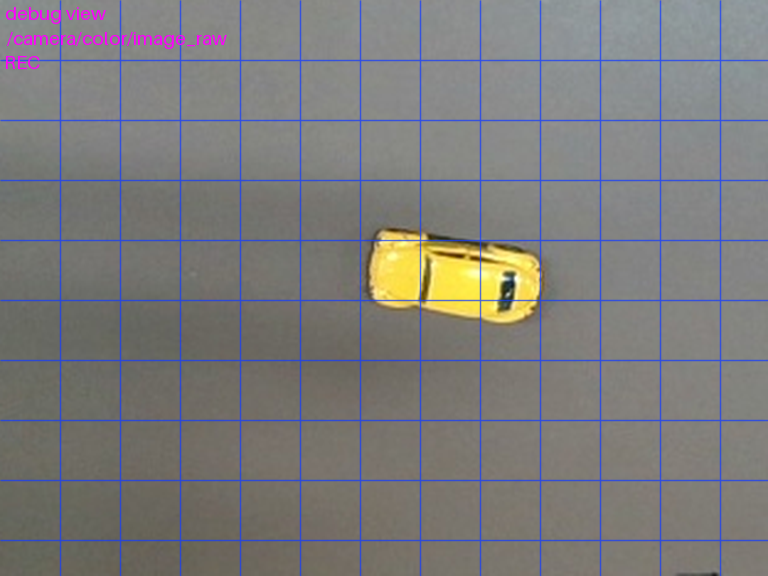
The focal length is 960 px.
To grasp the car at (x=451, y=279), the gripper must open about two inches.
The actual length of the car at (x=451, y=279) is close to four inches.
